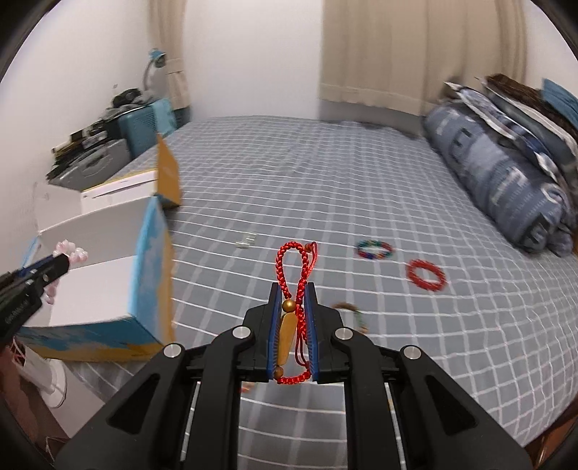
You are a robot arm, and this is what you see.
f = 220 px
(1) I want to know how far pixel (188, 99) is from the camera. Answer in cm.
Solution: 110.4 cm.
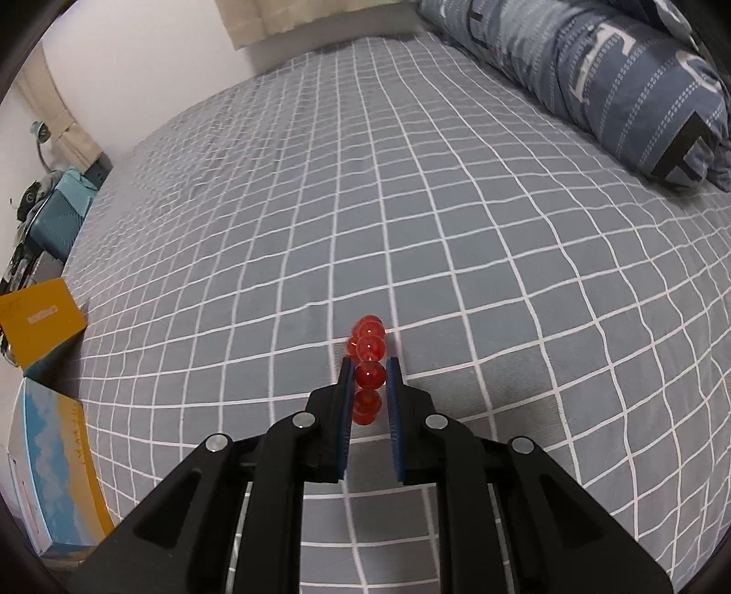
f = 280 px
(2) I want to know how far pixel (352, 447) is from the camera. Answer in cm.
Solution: 16.5 cm.
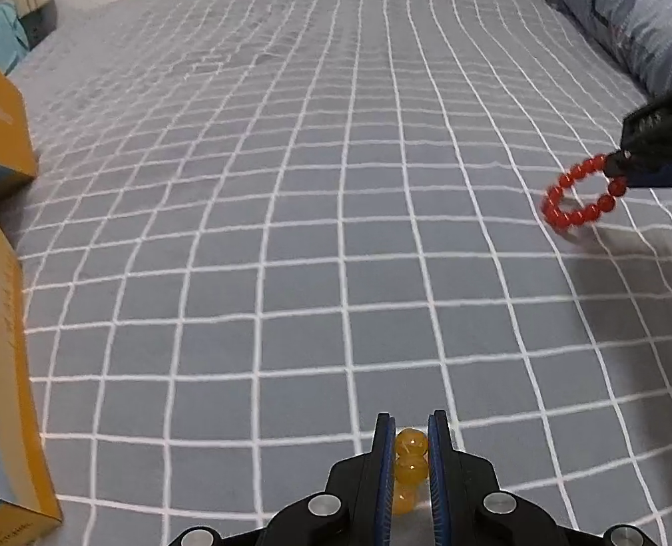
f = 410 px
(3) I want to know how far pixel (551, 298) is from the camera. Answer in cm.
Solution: 23.5 cm.
